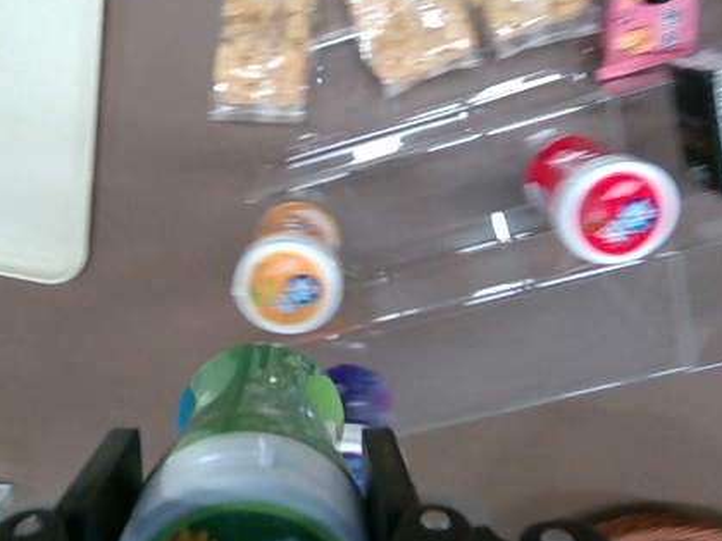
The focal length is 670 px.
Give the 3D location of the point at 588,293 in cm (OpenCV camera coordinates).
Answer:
(17.7, 1.7, 54.3)

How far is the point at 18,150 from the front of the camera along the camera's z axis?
1.625 ft

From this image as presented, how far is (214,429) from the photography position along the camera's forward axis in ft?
0.47

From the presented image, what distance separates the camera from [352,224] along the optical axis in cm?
51.9

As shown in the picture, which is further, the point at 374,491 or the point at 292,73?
the point at 292,73

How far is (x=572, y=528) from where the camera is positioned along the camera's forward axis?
10.8 cm

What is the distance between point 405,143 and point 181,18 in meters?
0.19

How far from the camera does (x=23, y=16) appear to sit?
459 mm

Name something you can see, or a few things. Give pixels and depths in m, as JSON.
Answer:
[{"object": "green gum", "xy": [247, 502], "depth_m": 0.126}]

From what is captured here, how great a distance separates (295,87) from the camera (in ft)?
1.41

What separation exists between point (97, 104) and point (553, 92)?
340mm

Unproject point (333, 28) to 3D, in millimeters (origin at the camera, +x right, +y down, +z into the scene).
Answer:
(-20, -173, 463)

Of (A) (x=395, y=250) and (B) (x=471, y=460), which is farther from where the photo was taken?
(B) (x=471, y=460)

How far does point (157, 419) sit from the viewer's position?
58.4 centimetres

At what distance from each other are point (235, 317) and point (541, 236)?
0.25 metres

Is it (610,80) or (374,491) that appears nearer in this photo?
(374,491)

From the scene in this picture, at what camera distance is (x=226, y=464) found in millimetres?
130

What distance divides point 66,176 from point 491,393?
1.276 ft
